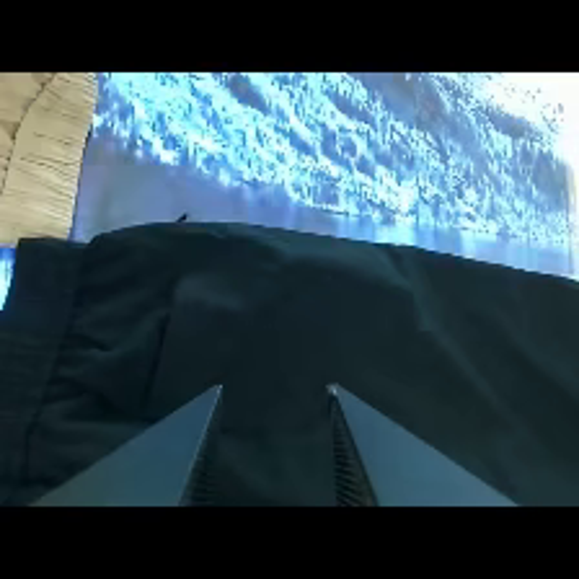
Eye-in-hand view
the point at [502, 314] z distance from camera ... 55 cm.
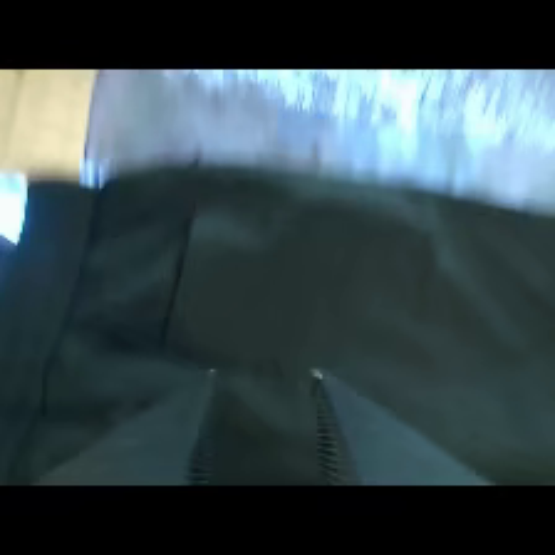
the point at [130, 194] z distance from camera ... 44 cm.
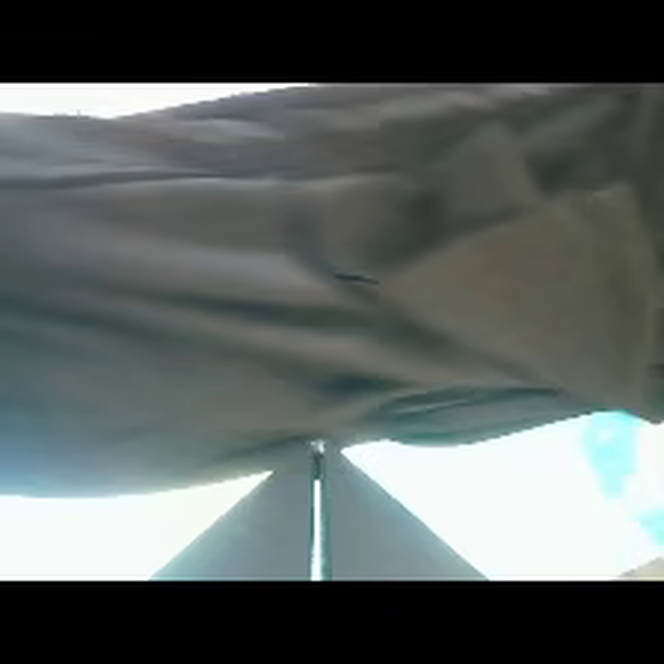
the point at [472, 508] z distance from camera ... 41 cm.
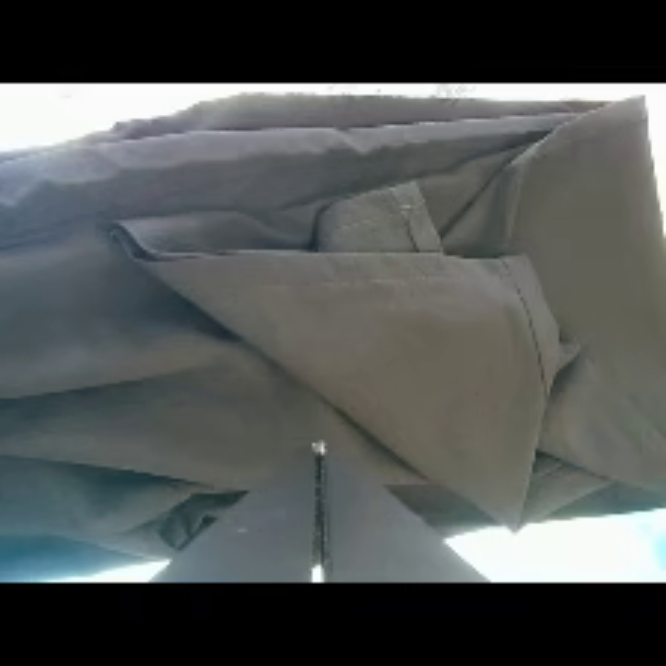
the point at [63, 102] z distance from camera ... 31 cm.
